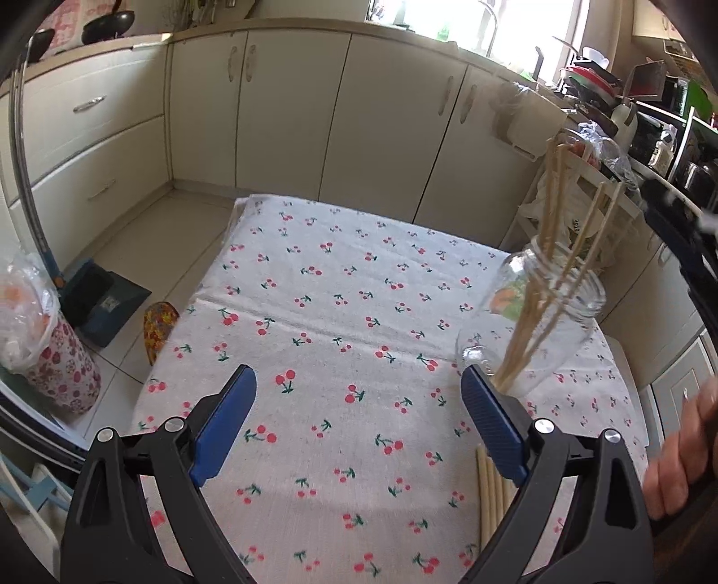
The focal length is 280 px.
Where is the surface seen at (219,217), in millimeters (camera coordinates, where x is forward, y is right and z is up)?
(990, -556, 303)

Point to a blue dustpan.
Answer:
[98,301]

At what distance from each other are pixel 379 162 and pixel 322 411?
898 mm

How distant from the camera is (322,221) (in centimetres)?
31.6

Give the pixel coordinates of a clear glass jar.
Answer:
[545,329]

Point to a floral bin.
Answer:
(50, 354)

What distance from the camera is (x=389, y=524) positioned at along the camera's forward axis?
119mm

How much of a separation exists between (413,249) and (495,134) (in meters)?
0.723

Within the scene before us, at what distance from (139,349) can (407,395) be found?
28.00 inches

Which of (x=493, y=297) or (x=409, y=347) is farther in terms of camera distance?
(x=409, y=347)

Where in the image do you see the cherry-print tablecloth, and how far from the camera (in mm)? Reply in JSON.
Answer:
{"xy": [341, 314], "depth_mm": 228}

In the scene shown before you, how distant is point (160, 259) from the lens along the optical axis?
2.548 feet

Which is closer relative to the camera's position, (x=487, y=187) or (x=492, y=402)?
(x=492, y=402)

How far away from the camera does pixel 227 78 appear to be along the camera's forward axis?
2.291 ft

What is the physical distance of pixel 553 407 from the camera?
0.649 ft

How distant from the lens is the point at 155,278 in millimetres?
719

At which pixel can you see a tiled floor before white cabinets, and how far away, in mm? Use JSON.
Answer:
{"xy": [173, 231], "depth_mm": 883}

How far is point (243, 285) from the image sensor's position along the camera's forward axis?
0.222 m

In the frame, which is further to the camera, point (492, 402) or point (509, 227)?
point (509, 227)

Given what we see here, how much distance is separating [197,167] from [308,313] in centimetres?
115.4

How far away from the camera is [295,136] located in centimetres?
85.8

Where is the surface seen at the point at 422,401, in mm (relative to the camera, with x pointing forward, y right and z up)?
(186, 47, -79)
